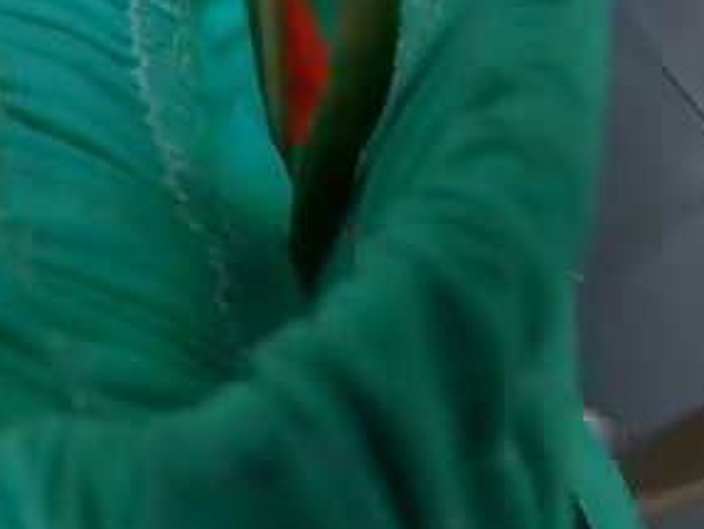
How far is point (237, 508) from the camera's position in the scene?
0.067 meters

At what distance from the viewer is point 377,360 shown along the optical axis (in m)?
0.075

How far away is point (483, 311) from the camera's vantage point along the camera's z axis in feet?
0.256

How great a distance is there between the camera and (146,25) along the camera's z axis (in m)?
0.109

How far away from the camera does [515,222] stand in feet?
0.267

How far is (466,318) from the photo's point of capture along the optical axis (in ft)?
0.254

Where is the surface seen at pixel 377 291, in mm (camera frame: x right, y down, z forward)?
(2, 2, 78)

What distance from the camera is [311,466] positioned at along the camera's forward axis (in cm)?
7.0

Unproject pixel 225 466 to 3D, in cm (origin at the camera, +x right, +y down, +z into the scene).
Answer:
(-0.9, 1.4, 6.9)

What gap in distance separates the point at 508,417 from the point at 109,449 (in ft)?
0.097

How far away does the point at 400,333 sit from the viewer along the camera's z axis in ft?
0.250

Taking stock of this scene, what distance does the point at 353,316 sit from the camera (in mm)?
77

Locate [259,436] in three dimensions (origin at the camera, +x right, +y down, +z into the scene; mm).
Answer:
(-7, 12, 70)
